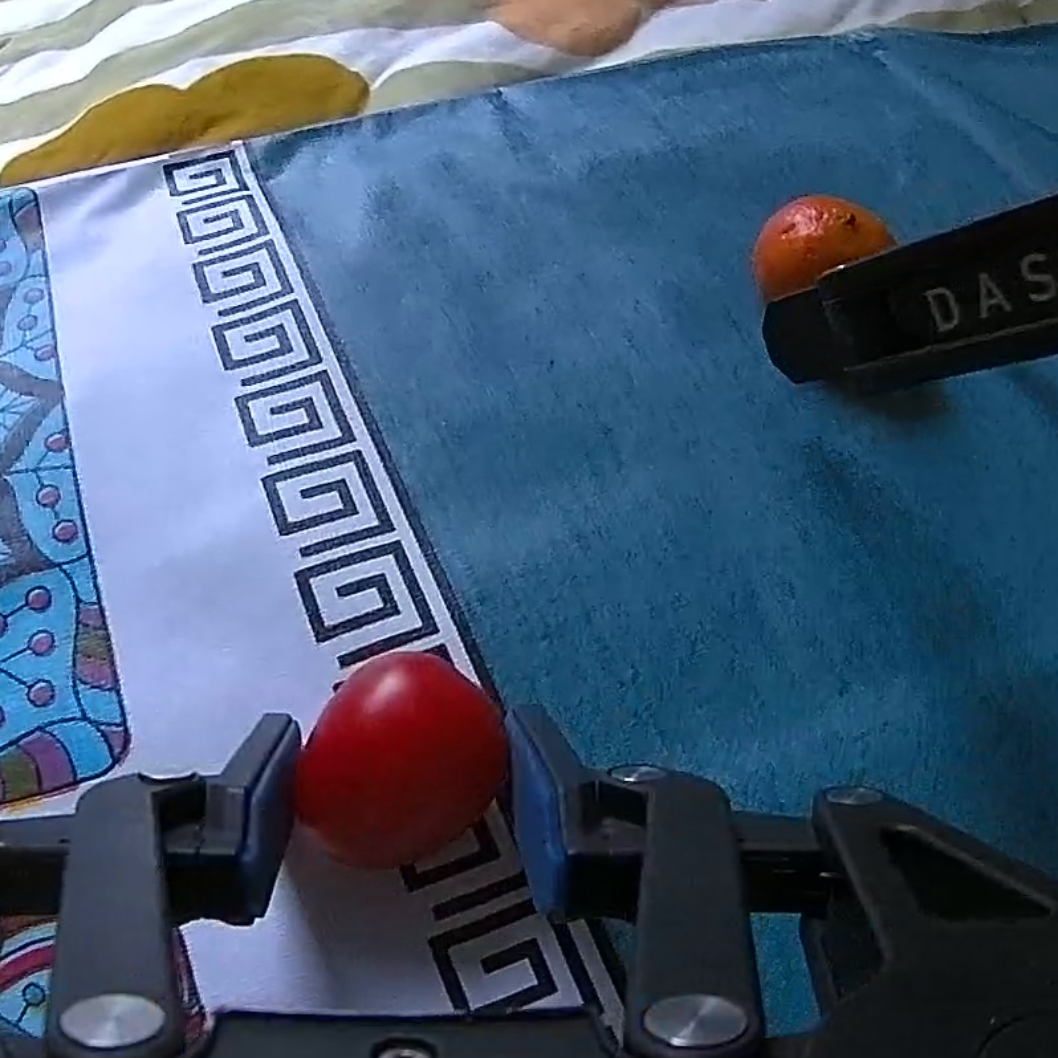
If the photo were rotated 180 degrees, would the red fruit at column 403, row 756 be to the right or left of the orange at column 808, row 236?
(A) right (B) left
(A)
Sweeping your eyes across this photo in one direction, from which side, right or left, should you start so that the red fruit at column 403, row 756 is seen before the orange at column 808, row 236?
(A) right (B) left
(B)
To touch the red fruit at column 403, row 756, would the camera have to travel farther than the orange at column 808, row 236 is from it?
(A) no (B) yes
(A)
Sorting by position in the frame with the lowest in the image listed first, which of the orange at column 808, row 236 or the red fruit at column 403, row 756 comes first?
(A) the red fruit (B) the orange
(A)
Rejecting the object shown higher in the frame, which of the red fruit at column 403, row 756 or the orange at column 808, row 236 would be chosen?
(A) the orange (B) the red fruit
(B)
